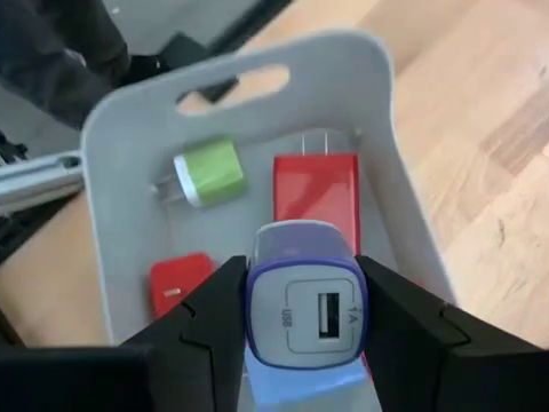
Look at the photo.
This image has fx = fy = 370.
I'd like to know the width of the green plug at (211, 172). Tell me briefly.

Just about 3.5 cm.

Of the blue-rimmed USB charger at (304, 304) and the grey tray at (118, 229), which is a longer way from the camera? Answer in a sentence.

The grey tray is further.

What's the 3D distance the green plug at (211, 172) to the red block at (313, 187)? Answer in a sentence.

The distance is about 5.9 cm.

